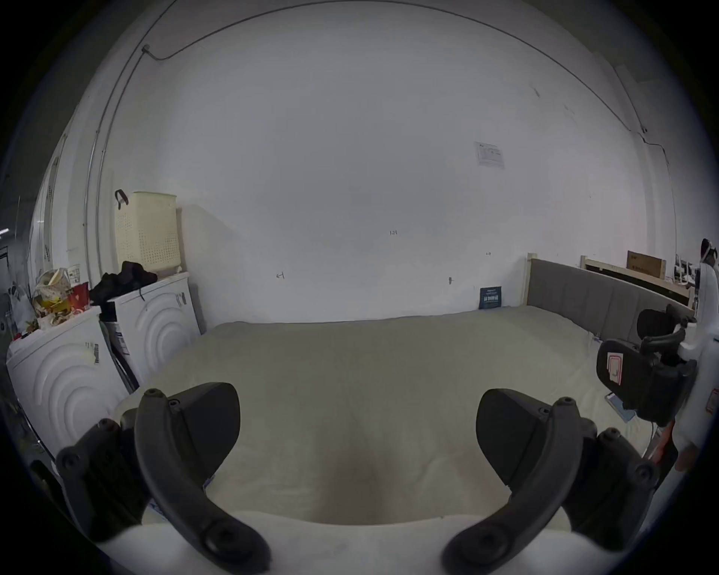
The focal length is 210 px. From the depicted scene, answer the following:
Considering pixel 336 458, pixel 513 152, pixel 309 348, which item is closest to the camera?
pixel 336 458

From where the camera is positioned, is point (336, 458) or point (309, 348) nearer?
point (336, 458)

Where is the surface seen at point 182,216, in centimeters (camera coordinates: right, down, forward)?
(-117.4, -47.7, 102.9)

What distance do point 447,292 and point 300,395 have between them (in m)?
0.984

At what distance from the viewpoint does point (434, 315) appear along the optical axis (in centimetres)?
122.2

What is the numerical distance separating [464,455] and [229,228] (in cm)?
143.2

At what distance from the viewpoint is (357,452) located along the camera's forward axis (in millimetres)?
376

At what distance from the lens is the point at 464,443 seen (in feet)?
1.187

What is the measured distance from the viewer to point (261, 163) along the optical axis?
3.248 ft

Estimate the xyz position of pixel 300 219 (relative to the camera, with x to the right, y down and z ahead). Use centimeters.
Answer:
(-32.2, -36.9, 107.9)

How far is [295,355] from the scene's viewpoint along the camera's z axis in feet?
2.639

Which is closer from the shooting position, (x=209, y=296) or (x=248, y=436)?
(x=248, y=436)

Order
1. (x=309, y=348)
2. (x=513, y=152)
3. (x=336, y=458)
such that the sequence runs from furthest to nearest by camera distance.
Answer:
(x=513, y=152) > (x=309, y=348) > (x=336, y=458)

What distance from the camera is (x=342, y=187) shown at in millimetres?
1046

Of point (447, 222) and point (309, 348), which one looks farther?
point (447, 222)

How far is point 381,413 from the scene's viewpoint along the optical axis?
0.494 meters

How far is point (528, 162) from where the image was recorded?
3.267ft

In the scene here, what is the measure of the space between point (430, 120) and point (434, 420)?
142.5 cm

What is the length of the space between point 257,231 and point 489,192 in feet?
4.562

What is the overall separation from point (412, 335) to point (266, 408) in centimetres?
67.3

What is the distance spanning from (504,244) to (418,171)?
2.317 feet

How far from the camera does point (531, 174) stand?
101.7 cm

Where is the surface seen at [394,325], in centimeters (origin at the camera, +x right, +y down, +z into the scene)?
(17.1, 18.9, 105.2)
